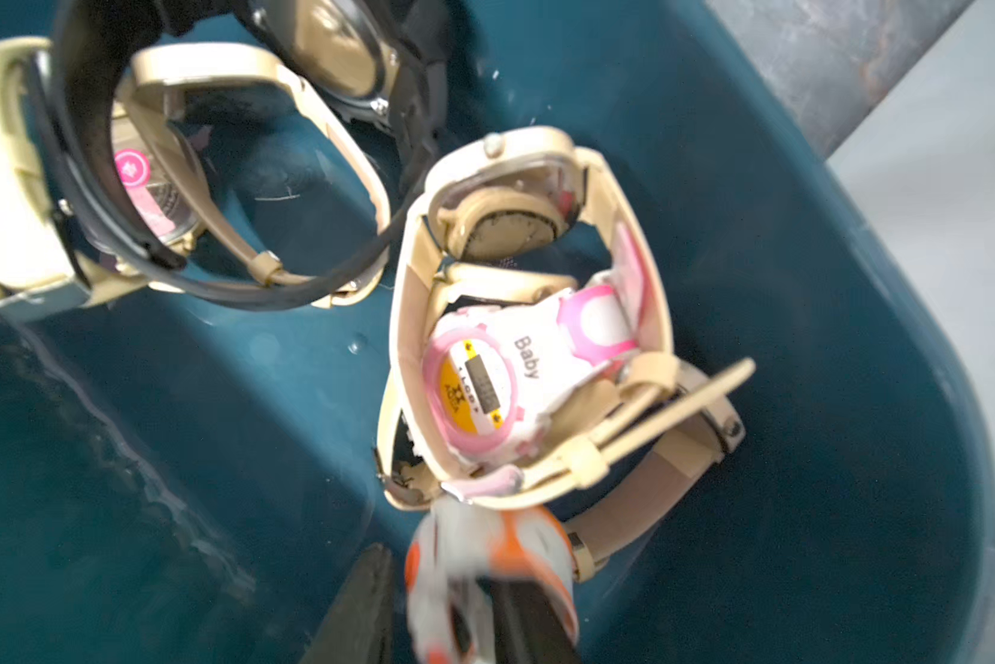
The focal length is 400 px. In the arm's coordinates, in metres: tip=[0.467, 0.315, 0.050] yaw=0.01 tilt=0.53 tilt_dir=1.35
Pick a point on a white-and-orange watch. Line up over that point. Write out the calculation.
White-and-orange watch: pixel (525, 541)
Where the gripper would land: (427, 530)
Error right in the picture ≈ 0.013 m
Error up in the picture ≈ 0.016 m, ignoring height (the point only appears below the landing spot because of the viewpoint)
Picture right, in the arm's axes = (cos(yaw), sin(yaw)) = (cos(0.01), sin(0.01)) = (1.000, 0.010)
Picture up, in the arm's axes = (-sin(yaw), cos(yaw)) = (-0.010, 1.000)
Move = error right × picture right + error up × picture up = 0.013 × (1.000, 0.010) + 0.016 × (-0.010, 1.000) = (0.013, 0.016) m
Goal = tip + move = (0.467, 0.315) + (0.013, 0.016) = (0.480, 0.331) m
Distance to move = √(0.013² + 0.016²) = 0.021 m
Lined up to begin with (within 0.02 m)? 0.021 ≥ 0.02, so no
